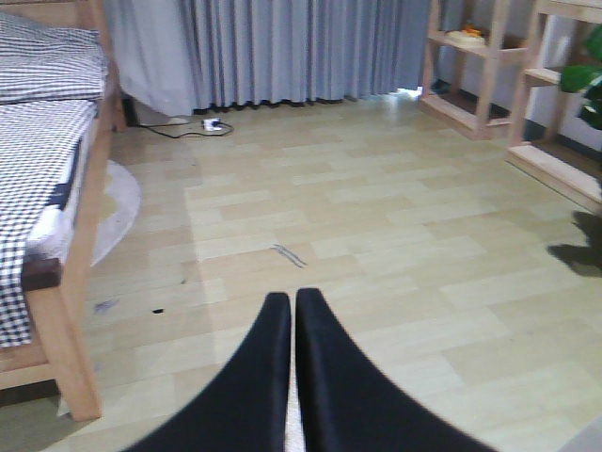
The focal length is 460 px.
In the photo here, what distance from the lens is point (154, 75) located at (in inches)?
89.82

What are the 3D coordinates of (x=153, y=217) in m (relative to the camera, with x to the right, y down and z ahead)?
(-0.489, 0.041, 1.657)

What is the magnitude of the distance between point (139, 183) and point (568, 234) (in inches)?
68.14

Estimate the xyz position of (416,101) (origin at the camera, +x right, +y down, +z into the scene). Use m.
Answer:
(0.911, -0.767, 3.400)

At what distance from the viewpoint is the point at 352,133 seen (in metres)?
2.852

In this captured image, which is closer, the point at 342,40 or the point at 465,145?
the point at 465,145

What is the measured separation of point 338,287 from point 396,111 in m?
1.962

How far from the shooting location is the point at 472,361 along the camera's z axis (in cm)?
130.7

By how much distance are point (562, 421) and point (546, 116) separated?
188.7 cm

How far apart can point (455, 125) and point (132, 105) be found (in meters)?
1.892

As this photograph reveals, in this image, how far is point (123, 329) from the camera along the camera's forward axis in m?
1.185

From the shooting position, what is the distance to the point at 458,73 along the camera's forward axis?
325.3 centimetres

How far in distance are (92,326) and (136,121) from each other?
148.7 cm

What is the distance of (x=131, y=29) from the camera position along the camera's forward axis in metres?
2.173

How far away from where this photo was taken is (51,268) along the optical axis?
36.59 inches

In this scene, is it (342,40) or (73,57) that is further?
(342,40)

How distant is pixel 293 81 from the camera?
319.9 centimetres

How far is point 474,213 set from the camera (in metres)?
2.011

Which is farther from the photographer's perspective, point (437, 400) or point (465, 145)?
point (465, 145)

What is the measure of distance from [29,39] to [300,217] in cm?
120.3

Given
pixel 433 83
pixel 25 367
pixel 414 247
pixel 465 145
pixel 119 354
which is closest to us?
pixel 25 367

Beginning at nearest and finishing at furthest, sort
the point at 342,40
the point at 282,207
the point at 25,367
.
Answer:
1. the point at 25,367
2. the point at 282,207
3. the point at 342,40

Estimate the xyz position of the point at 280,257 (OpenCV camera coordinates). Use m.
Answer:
(-0.038, 0.189, 1.720)
